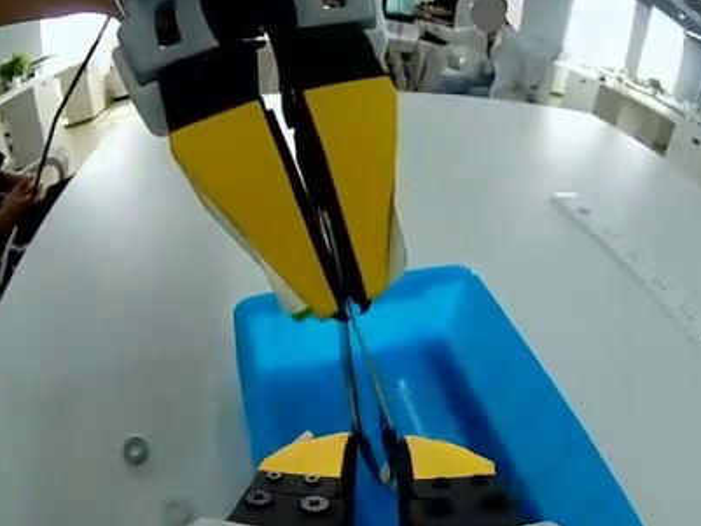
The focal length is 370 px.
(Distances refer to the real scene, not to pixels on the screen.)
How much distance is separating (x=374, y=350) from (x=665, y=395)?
0.676ft

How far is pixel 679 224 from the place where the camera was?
373 millimetres

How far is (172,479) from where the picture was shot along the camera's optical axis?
139mm

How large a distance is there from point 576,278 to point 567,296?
0.095 ft

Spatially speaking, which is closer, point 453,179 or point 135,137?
point 453,179

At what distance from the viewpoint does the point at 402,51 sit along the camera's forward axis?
6.312ft

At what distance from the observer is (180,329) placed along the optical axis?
21.2 cm

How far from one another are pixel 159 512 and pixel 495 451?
0.537ft

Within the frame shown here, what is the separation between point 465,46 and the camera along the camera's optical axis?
1.876 metres

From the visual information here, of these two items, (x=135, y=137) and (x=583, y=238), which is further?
(x=135, y=137)

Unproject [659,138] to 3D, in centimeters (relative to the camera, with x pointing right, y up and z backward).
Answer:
(248.5, 104.5, -210.6)

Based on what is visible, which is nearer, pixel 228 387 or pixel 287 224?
pixel 287 224

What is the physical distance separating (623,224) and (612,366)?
240 millimetres

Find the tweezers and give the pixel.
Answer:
(355, 376)

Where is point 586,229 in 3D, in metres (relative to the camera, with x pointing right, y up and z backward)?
(0.245, 0.036, -0.330)

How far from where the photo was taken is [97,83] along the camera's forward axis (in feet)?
9.580

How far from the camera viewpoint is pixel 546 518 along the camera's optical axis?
121 millimetres

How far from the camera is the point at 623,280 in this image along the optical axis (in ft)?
0.880
